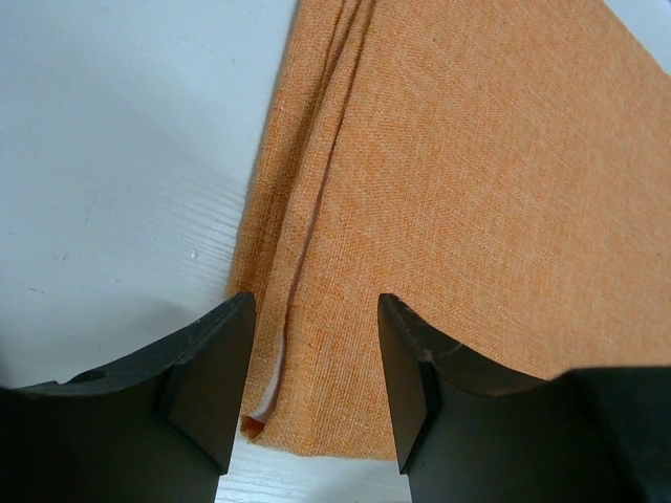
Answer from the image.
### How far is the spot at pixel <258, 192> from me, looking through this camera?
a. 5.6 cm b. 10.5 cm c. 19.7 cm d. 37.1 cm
c

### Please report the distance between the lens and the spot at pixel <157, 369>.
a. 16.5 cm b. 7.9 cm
b

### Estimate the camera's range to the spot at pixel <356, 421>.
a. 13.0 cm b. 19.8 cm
b

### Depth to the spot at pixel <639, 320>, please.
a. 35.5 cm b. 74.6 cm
a

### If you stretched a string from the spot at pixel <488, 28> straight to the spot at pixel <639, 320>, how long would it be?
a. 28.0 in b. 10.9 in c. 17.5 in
b

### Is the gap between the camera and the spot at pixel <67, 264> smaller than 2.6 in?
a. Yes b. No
b

